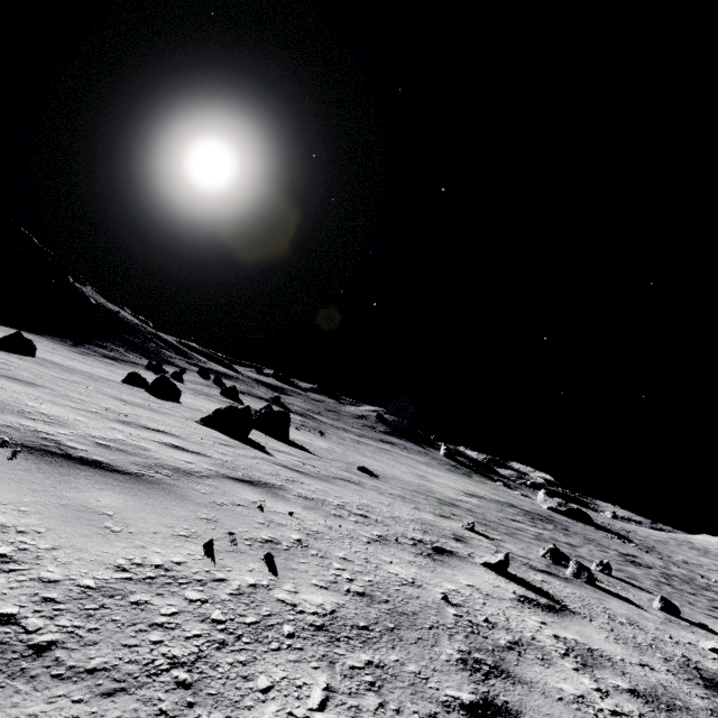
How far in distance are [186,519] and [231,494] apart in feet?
3.16

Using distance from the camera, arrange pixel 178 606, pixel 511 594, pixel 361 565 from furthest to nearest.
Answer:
pixel 511 594
pixel 361 565
pixel 178 606

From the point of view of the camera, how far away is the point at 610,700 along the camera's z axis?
1754 mm

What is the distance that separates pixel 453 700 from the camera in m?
1.33

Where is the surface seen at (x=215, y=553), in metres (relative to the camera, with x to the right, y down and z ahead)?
(-0.74, 1.00, 1.85)

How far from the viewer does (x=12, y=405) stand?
3467 mm

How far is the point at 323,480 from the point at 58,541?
5.04 meters

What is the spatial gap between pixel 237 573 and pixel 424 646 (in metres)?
0.93

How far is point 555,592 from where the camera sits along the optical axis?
388 cm

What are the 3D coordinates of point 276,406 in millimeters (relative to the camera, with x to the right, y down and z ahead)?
(-11054, 6392, 48125)

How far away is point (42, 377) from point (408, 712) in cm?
803

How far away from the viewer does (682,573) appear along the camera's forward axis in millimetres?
23328

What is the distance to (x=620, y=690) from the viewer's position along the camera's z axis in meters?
1.91

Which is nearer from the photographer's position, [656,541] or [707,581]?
[707,581]

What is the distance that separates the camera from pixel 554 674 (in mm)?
1820

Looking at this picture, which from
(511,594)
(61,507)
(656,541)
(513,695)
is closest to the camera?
(513,695)

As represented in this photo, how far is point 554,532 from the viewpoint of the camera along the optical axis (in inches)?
747

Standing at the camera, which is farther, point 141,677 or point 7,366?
point 7,366

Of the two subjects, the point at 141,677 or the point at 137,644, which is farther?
the point at 137,644

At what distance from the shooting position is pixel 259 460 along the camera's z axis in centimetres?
590

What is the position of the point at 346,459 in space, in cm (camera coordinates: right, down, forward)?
(-59, 458, 1636)

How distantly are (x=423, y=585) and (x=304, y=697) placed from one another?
1.63 metres

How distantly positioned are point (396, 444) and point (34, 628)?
2901 inches
